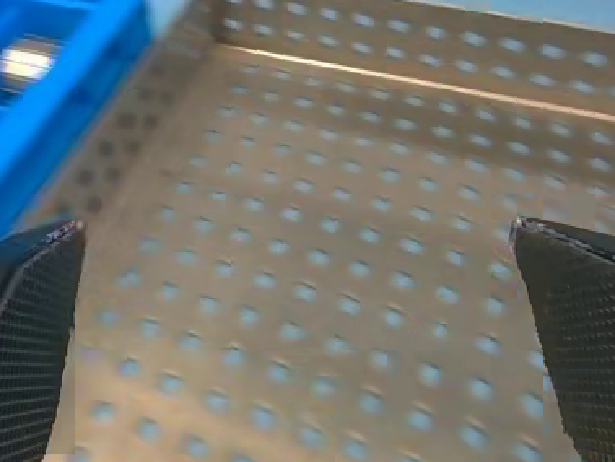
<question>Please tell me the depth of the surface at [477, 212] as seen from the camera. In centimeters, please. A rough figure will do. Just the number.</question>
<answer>25</answer>
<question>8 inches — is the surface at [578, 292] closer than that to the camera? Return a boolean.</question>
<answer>True</answer>
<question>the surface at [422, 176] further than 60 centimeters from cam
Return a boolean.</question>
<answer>False</answer>
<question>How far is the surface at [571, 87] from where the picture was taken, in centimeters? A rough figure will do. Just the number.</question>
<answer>28</answer>
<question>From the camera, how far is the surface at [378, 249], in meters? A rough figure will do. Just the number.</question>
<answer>0.24</answer>
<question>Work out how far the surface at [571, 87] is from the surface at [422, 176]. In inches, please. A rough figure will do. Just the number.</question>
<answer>3</answer>
